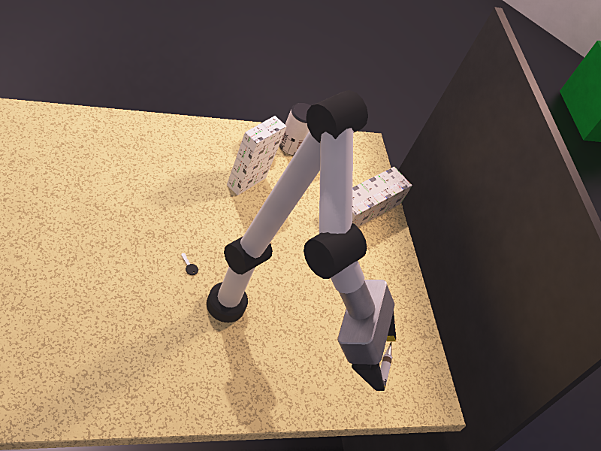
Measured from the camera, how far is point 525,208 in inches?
65.72

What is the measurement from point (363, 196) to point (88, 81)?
1.732 metres

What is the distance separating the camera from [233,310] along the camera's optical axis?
5.236 feet

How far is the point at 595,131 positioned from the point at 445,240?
2206mm

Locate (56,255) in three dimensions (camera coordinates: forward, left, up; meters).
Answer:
(1.592, 0.487, -0.061)

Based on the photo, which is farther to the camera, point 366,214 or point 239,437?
point 366,214

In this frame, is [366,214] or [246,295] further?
[366,214]

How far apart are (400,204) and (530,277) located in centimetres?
42.1

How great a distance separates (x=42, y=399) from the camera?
1410 millimetres

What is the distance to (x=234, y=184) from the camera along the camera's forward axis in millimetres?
1812

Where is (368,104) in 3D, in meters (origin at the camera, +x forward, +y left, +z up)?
(3.586, -0.306, 0.546)

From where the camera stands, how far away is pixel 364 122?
1.167 m

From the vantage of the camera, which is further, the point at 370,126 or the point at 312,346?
the point at 370,126

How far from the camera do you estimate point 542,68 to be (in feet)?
13.679

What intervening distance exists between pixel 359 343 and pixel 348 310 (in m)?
0.055

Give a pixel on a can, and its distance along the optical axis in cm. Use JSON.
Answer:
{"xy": [295, 128], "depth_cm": 188.2}

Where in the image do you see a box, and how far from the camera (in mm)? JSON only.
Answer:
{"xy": [255, 155], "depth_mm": 1732}

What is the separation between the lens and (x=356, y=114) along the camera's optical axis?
1146mm

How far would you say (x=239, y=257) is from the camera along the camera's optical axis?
145.4 centimetres
